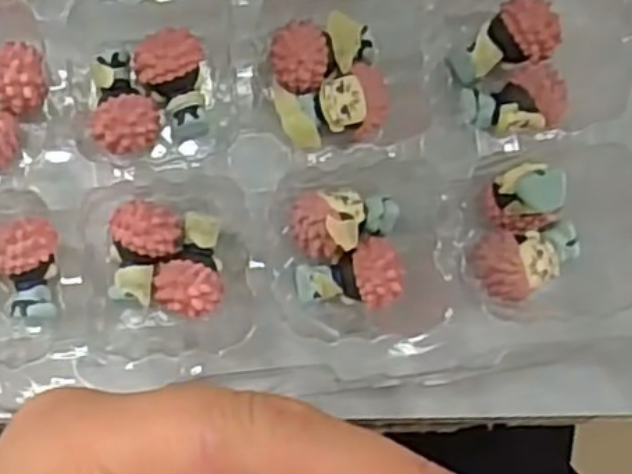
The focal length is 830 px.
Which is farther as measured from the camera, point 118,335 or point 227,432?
point 118,335

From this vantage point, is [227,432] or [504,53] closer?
[227,432]

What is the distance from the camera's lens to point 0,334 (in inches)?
9.21

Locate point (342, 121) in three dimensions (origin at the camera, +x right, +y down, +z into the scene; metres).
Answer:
(0.006, -0.033, 0.241)

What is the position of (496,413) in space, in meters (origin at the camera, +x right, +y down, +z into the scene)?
(0.053, 0.054, 0.268)

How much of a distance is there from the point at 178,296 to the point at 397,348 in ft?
0.23

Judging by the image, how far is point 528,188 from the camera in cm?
23.7

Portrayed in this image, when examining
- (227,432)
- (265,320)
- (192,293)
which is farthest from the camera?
(265,320)

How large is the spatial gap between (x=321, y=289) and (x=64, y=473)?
0.13 m

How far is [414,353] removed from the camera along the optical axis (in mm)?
261

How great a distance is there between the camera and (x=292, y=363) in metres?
0.25

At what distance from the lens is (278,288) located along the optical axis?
0.825ft

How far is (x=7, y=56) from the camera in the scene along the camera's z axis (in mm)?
219

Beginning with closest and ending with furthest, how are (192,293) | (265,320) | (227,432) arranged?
(227,432) < (192,293) < (265,320)

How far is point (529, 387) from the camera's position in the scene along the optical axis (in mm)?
271

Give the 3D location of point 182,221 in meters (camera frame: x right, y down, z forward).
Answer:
(-0.038, -0.004, 0.235)

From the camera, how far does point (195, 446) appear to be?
0.362 feet

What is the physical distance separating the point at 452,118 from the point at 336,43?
4.2 cm

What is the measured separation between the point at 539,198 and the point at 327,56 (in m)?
0.07

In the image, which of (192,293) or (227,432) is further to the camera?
(192,293)

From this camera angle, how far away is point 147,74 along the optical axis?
230 mm

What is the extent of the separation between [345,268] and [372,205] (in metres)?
0.02

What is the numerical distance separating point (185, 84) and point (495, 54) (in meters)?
0.09
